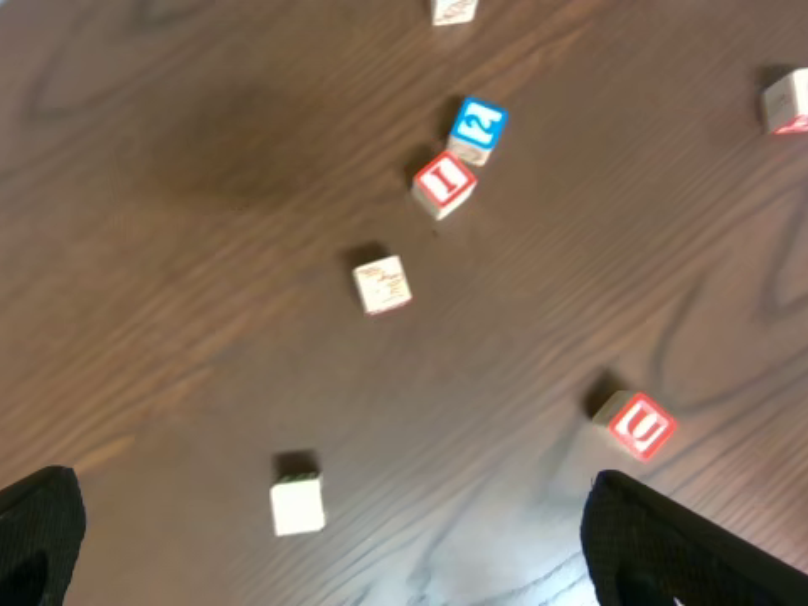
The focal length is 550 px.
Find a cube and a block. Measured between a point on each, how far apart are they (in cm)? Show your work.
Cube: at (482, 118), depth ≈ 36.2 cm
Block: at (807, 100), depth ≈ 34.4 cm
Gap in the image plane ≈ 20.2 cm
Depth gap = 36.2 − 34.4 = 1.8 cm
Distance = √(gap in the image plane² + depth gap²) = √(20.2² + 1.8²) = 20.3 cm
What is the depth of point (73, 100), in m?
0.428
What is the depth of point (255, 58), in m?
0.417
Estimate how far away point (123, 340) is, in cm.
40.0
